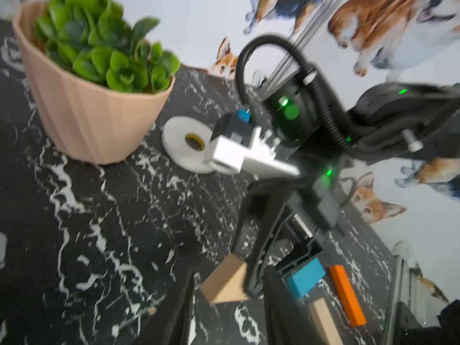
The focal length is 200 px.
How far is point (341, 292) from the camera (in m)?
0.36
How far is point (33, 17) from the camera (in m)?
0.17
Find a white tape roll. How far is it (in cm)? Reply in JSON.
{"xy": [182, 129], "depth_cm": 36.3}
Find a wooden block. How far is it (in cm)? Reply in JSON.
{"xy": [221, 288], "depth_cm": 15.4}
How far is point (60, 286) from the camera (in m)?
0.17
